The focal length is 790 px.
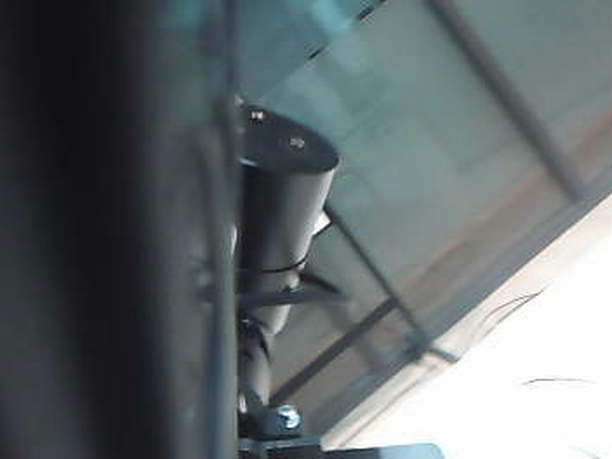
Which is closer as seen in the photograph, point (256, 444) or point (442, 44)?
point (256, 444)

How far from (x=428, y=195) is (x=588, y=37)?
0.848 metres

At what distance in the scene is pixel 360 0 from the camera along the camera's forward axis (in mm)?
2972

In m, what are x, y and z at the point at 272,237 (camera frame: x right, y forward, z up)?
(-0.013, 0.299, -0.003)

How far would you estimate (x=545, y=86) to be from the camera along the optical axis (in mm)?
3054

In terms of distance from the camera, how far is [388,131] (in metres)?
3.008

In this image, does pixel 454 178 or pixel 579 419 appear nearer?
pixel 579 419

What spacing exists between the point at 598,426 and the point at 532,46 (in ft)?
8.409

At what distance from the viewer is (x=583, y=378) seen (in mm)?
783

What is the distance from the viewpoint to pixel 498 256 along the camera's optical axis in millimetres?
3078

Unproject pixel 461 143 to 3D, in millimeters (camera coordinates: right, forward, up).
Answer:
(589, 3039, 327)

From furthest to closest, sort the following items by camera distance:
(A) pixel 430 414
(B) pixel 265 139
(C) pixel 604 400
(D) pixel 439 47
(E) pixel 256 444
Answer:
(D) pixel 439 47 → (A) pixel 430 414 → (C) pixel 604 400 → (B) pixel 265 139 → (E) pixel 256 444

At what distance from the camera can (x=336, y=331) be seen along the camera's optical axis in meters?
3.006

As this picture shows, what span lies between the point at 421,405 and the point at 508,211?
7.292ft

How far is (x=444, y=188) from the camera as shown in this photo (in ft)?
9.983

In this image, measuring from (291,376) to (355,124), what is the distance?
3.231 ft

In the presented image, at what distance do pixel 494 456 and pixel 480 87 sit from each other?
243.4cm

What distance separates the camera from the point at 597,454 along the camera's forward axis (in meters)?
0.674

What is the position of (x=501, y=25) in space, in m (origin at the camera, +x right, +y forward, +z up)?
(0.732, 3.019, 0.768)

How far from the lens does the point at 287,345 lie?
299.1 cm

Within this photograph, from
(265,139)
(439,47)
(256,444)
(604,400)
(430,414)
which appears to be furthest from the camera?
(439,47)

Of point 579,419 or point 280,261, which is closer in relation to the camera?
point 280,261

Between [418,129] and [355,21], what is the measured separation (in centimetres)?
46.8
